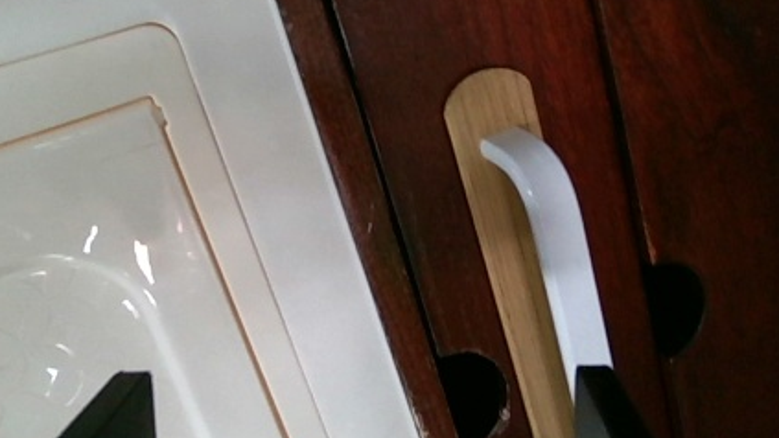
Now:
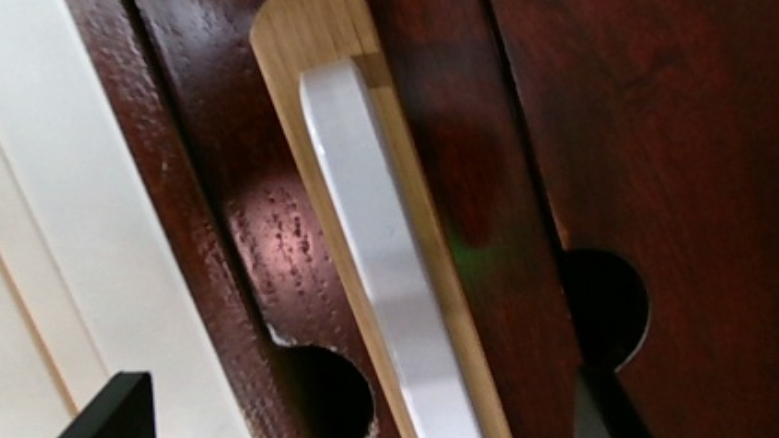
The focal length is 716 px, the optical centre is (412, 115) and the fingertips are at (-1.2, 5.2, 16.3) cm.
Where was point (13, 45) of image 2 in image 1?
[259, 122]
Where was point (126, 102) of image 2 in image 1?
[344, 167]
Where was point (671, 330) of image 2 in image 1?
[718, 320]
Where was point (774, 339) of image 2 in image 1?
out of view
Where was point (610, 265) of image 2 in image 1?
[682, 275]
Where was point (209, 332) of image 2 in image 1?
[392, 349]
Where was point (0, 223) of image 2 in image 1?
[235, 271]
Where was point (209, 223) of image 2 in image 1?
[401, 261]
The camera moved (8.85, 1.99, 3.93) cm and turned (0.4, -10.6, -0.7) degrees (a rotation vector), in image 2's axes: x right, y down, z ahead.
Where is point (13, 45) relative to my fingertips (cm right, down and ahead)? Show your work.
In image 1: (259, 122)
Lens distortion: small
Corrected for the turn = (259, 122) rotated by (-0.4, 10.6, 0.7) degrees = (394, 126)
Disparity in x = 394 - 13 = 381 px
Pixels from centre = 394 - 412 = -18 px
Depth = (focal length · move right - pixels from centre · move ahead) / disparity = (716 · 8.85 - (-18) · 3.93) / 381 = (6336.6 - (-70.74)) / 381 = 6407.34 / 381 = 16.8 cm
Right of the camera = (x - centre x) · depth / focal length = (13 - 412) · 16.8 / 716 = -9.4 cm
Down from the camera = (y - centre y) · depth / focal length = (45 - 115) · 16.8 / 716 = -1.6 cm
Offset = (right, down, depth) - fingertips = (-9.4, -1.6, 16.8) - (-1.2, 5.2, 16.3) = (-8.2, -6.8, 0.5) cm
Between the fingers? no
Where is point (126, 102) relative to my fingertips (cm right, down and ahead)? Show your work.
In image 1: (344, 167)
Lens distortion: small
Corrected for the turn = (344, 167) rotated by (-0.4, 10.6, 0.7) degrees = (476, 172)
Disparity in x = 476 - 126 = 350 px
Pixels from centre = 476 - 412 = 64 px
Depth = (focal length · move right - pixels from centre · move ahead) / disparity = (716 · 8.85 - 64 · 3.93) / 350 = (6336.6 - 251.52) / 350 = 6085.08 / 350 = 17.4 cm
Right of the camera = (x - centre x) · depth / focal length = (126 - 412) · 17.4 / 716 = -7.0 cm
Down from the camera = (y - centre y) · depth / focal length = (102 - 115) · 17.4 / 716 = -0.3 cm
Offset = (right, down, depth) - fingertips = (-7.0, -0.3, 17.4) - (-1.2, 5.2, 16.3) = (-5.8, -5.5, 1.1) cm
Between the fingers? no
